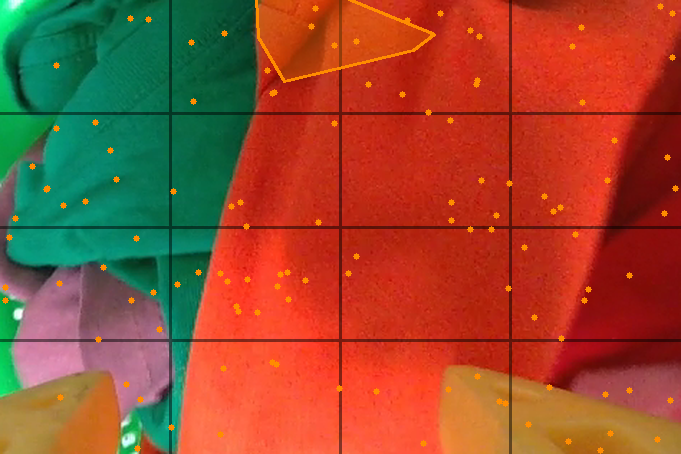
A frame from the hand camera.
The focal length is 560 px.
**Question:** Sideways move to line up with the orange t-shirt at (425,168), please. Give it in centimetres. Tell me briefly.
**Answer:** 3.1 cm right, more or less.

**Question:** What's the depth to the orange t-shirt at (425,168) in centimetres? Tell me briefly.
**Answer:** Depth: 11.5 cm.

